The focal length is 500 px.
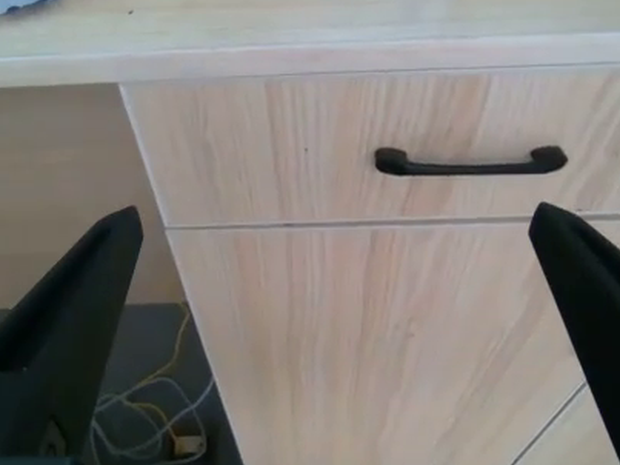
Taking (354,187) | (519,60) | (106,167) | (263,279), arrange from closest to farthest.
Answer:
(519,60)
(354,187)
(263,279)
(106,167)

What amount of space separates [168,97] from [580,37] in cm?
24.8

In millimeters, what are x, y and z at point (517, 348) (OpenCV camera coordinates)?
(236, 133, 573)

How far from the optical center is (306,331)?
54.4 cm

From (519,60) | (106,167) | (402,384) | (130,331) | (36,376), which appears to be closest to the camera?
(36,376)

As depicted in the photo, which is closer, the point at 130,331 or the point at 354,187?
the point at 354,187

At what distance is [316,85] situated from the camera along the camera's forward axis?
300 millimetres

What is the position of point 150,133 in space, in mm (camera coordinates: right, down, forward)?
(-104, -64, 323)

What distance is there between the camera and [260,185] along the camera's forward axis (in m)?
0.37

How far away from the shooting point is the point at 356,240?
1.411 feet

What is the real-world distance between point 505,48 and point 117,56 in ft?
0.75

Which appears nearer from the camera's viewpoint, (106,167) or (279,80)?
(279,80)

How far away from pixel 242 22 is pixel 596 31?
0.700 feet

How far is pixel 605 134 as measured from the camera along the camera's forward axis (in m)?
0.35

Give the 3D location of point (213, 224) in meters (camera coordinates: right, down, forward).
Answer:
(-0.078, -0.006, 0.402)

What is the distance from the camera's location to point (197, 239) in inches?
16.48

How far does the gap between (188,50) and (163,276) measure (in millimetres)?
942

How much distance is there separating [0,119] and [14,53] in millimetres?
669

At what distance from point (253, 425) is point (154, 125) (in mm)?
489

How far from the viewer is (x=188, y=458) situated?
104.5 centimetres

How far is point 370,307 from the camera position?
0.52 metres

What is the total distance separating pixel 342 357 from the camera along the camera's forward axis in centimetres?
57.8

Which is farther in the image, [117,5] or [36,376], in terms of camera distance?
[117,5]
